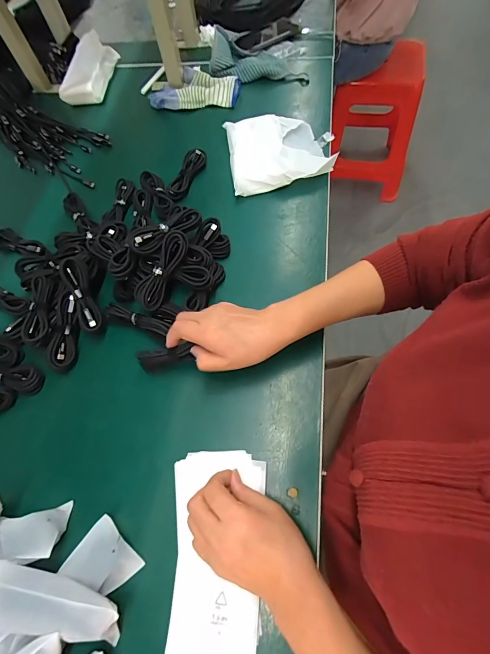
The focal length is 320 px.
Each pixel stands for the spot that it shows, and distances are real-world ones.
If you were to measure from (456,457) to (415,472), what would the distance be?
0.027 m

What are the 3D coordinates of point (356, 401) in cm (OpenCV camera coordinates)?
(15.1, 10.0, 43.4)

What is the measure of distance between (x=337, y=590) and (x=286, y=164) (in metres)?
0.595

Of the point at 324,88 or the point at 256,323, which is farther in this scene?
the point at 324,88

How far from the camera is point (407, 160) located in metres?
1.556

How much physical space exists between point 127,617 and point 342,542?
22.8cm

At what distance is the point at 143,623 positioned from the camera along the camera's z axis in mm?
319

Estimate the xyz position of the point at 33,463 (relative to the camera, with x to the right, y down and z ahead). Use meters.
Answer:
(-0.257, 0.166, 0.391)

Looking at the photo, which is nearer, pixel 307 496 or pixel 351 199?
pixel 307 496

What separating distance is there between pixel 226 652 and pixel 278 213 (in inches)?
21.15

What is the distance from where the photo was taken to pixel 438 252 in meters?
0.351

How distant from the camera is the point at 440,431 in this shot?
211mm

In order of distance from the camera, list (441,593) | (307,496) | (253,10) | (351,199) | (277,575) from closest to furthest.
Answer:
(441,593), (277,575), (307,496), (253,10), (351,199)

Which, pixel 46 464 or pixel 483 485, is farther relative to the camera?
pixel 46 464

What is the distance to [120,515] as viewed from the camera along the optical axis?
14.13 inches

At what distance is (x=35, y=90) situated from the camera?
732mm

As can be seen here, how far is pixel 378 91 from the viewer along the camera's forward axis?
3.864ft

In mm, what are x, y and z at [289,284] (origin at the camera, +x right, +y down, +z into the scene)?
(69, -66, 501)

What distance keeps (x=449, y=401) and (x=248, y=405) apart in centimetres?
22.8

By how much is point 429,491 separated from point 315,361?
22.0cm

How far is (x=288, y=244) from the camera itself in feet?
1.624

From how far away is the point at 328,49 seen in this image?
75.4 centimetres

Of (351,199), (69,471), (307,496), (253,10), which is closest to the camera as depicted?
(307,496)
